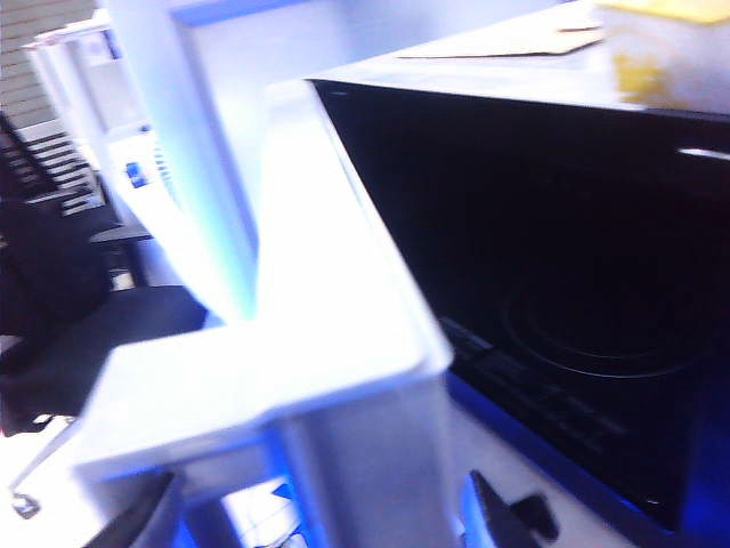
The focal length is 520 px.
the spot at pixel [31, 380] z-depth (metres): 1.2
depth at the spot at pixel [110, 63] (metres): 1.5
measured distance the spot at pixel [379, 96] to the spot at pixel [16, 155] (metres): 2.5
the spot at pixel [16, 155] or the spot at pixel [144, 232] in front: spot at pixel [144, 232]
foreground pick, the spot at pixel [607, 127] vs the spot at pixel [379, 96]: spot at pixel [607, 127]
